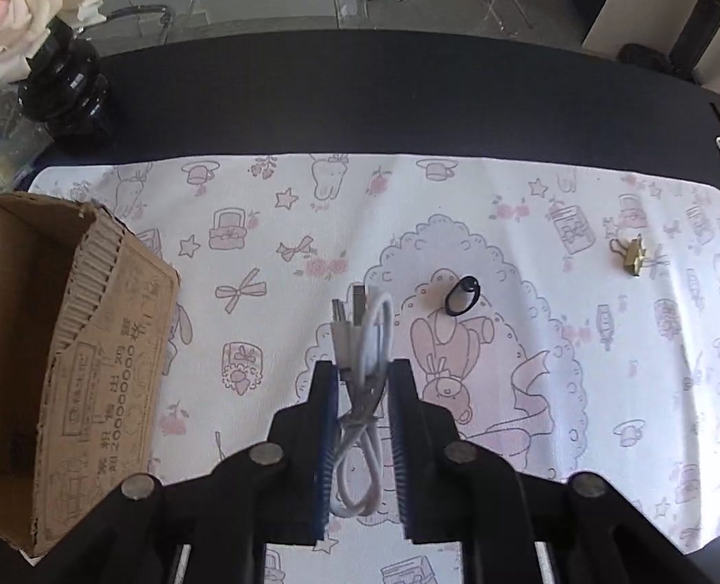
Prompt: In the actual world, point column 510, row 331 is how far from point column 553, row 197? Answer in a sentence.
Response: Going straight from point column 510, row 331 to point column 553, row 197 covers 13.4cm.

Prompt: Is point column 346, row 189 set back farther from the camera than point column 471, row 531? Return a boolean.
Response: True

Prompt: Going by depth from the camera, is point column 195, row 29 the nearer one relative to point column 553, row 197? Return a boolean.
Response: False

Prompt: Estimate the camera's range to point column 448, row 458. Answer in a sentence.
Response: The z-distance from the camera to point column 448, row 458 is 7.9cm.

